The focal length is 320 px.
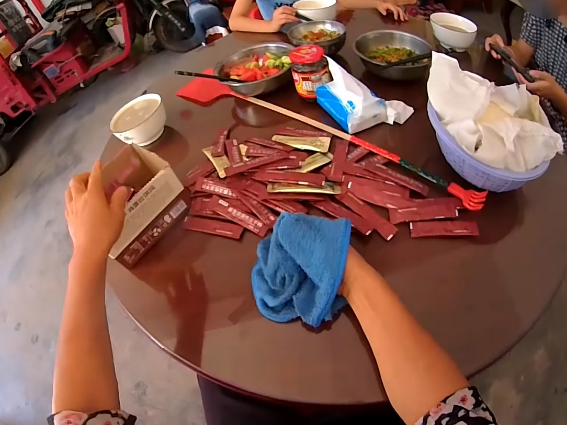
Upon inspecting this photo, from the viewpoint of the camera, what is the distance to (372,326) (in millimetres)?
347

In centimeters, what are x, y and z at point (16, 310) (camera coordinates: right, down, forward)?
(-145.4, 55.1, 124.8)

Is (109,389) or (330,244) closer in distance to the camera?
(109,389)

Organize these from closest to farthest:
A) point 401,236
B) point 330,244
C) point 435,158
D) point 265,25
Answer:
point 330,244
point 401,236
point 435,158
point 265,25

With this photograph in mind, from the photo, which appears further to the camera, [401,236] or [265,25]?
[265,25]

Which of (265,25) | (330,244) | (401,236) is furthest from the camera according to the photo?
(265,25)

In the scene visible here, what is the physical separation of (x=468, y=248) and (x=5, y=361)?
203.1cm

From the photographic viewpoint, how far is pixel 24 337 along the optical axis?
114.9cm

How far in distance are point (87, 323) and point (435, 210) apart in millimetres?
482

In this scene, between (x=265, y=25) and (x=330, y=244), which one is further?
(x=265, y=25)

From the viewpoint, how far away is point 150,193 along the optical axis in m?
0.468

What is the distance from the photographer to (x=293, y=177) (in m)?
0.515

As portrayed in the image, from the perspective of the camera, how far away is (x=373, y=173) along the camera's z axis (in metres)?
0.516

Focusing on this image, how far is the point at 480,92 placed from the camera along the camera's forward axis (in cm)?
41.4

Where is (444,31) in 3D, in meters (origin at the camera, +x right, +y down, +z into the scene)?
(0.467, -0.479, 0.687)

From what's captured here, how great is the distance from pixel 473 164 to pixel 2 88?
3075mm

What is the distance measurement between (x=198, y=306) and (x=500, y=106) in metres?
0.650

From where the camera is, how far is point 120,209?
0.365 meters

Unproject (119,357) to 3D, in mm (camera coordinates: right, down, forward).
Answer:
(-614, 571, 1028)

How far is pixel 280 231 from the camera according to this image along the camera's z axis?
0.394 metres

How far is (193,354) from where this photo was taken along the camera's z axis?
0.527 m

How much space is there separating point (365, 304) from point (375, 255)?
0.404ft

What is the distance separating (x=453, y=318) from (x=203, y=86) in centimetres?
77.8
